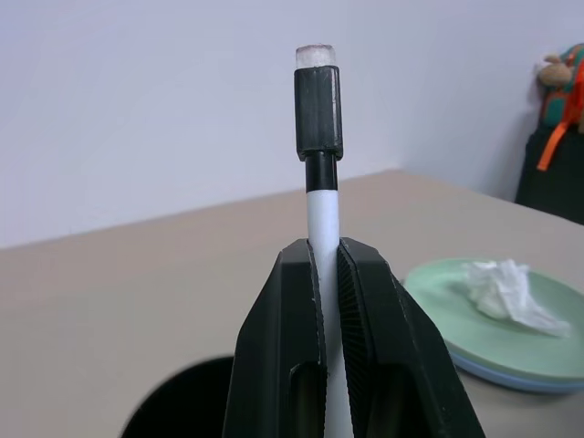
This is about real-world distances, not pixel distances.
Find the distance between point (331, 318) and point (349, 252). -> 1.9 centimetres
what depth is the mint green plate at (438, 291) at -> 38.3 centimetres
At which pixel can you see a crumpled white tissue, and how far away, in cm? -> (501, 287), 32.6 centimetres
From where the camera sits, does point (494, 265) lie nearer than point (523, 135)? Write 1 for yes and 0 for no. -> 1
